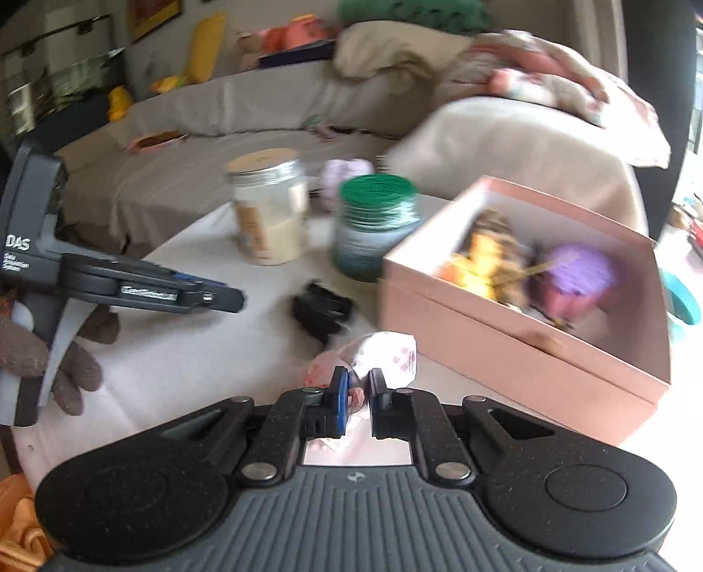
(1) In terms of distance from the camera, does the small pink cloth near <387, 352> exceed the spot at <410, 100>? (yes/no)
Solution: no
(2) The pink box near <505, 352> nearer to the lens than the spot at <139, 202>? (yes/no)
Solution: yes
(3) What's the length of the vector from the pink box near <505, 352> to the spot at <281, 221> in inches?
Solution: 8.5
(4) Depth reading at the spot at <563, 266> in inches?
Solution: 9.3
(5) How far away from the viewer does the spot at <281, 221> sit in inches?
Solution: 11.3
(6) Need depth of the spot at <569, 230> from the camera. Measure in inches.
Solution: 10.7
